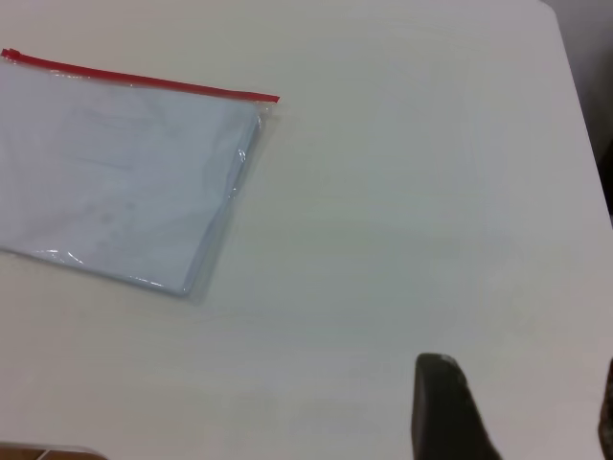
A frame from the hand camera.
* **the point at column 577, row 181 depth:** 58 cm.
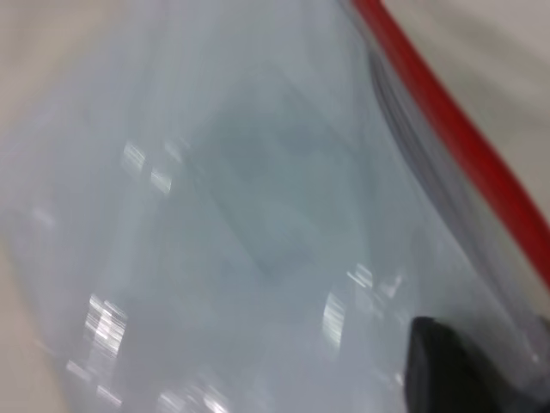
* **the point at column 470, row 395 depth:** 9 cm.
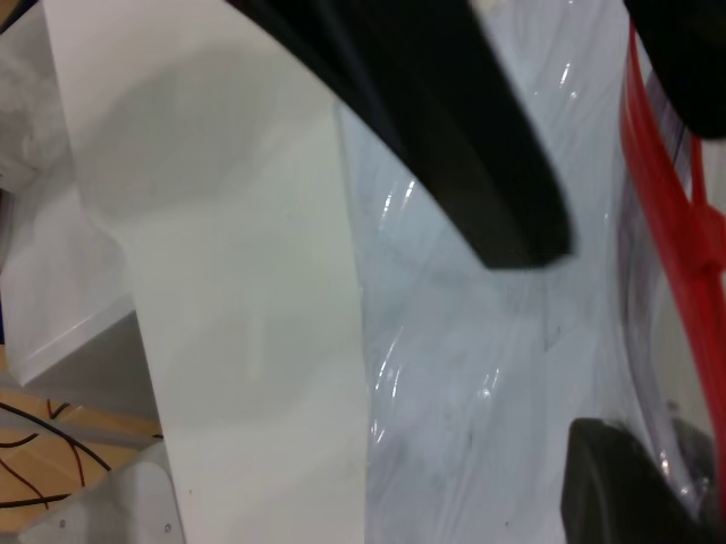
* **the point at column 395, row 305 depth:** 34 cm.
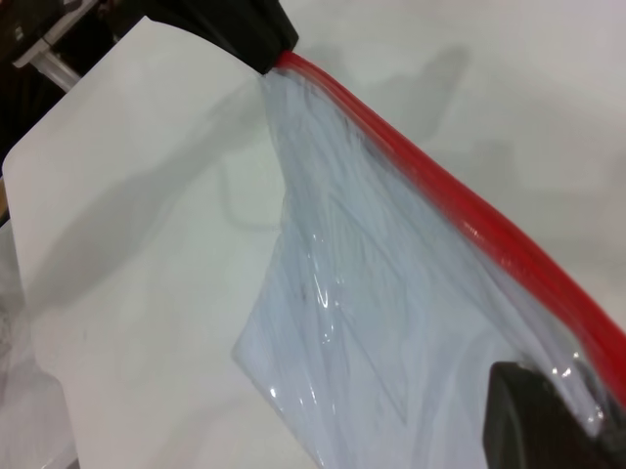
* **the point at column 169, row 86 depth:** 65 cm.
